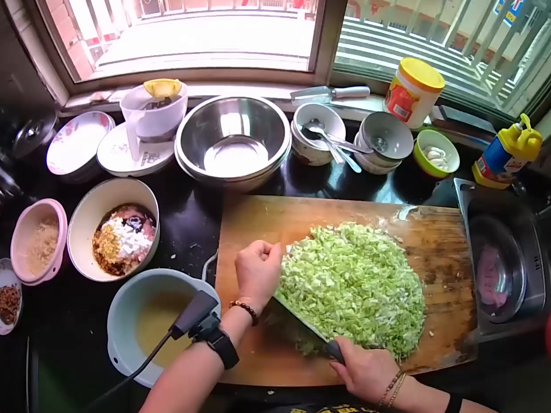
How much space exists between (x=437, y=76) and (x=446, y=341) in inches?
21.91

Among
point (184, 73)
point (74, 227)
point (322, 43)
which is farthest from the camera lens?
point (184, 73)

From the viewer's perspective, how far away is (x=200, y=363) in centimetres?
26.1

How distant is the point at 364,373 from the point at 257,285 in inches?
7.66

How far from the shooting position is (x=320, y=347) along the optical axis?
402 mm

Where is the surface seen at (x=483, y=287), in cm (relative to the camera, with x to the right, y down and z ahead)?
(64.7, 23.9, 62.5)

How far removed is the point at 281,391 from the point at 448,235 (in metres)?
0.473

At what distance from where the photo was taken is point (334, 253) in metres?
0.470

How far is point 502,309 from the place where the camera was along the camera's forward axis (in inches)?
22.56

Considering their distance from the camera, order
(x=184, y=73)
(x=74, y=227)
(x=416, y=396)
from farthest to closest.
1. (x=184, y=73)
2. (x=74, y=227)
3. (x=416, y=396)

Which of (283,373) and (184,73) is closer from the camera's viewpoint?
(283,373)

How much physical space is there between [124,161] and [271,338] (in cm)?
44.6

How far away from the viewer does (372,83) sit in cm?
59.1

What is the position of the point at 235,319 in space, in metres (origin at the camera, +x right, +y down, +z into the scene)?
(-0.051, 0.143, 0.319)

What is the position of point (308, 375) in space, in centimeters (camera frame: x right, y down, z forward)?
(5.6, 28.3, 38.9)

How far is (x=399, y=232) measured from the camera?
515mm

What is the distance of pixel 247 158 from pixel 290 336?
360mm

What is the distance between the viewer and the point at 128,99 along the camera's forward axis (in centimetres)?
48.1

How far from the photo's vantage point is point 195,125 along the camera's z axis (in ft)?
1.606

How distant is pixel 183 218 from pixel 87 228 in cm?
21.9

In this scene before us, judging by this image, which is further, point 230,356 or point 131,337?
point 131,337

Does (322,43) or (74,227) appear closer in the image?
(74,227)

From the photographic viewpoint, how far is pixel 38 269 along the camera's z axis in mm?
398
